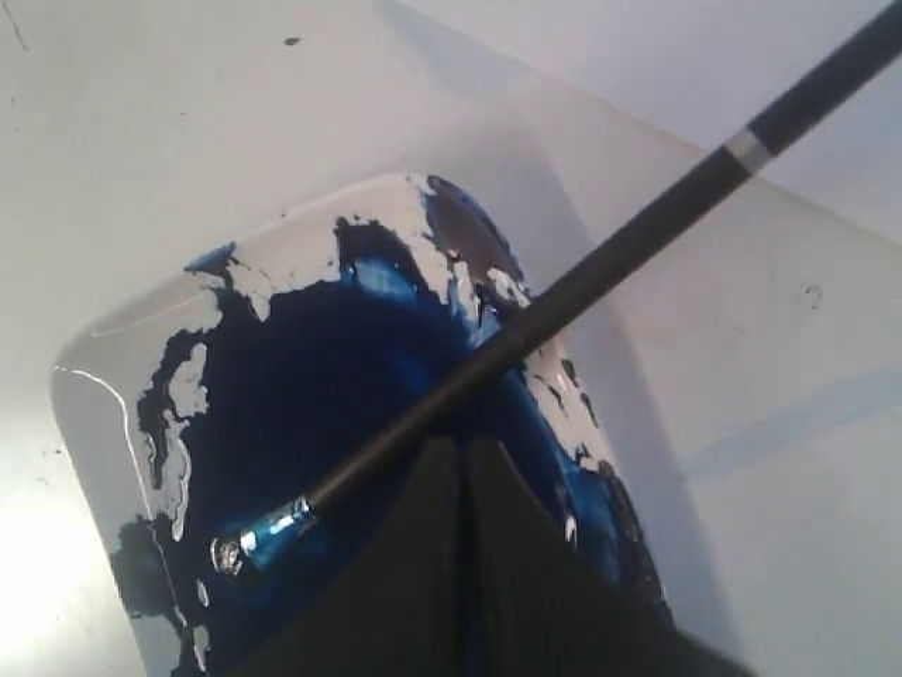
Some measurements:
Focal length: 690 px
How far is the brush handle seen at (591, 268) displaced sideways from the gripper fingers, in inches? 1.4 in to the right
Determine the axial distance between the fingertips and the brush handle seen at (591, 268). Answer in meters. 0.071 m
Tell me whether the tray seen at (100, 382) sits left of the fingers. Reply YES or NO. YES
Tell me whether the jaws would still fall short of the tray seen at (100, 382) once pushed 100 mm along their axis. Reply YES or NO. YES
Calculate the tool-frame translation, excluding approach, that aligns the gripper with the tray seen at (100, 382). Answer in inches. 6.0 in to the left, 2.5 in down
